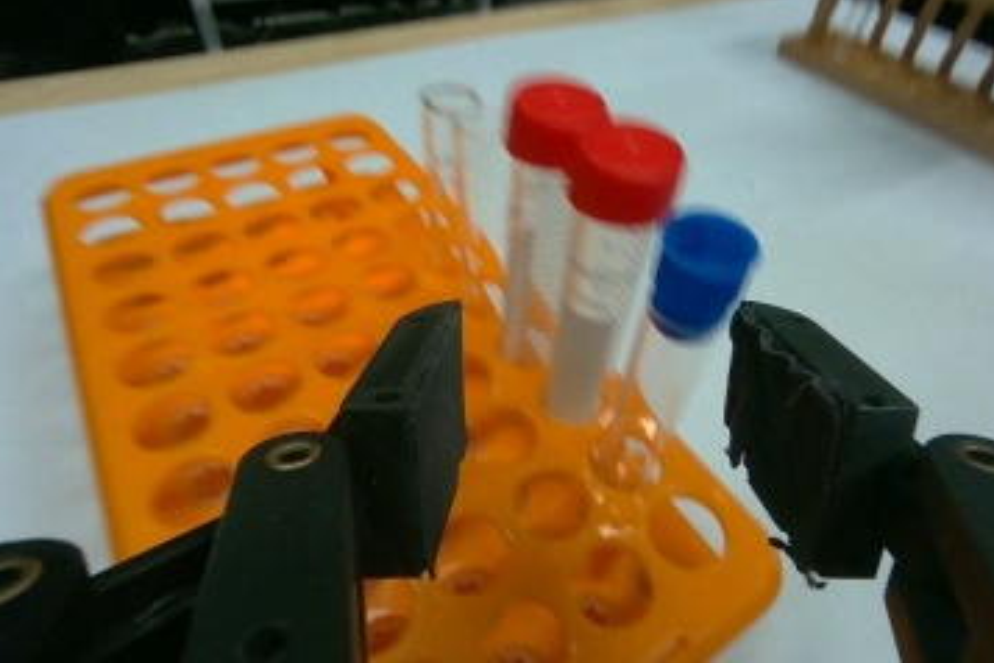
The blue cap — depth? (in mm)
103 mm.
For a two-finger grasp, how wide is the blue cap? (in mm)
14 mm.
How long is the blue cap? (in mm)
23 mm.
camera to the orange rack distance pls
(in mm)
198 mm.
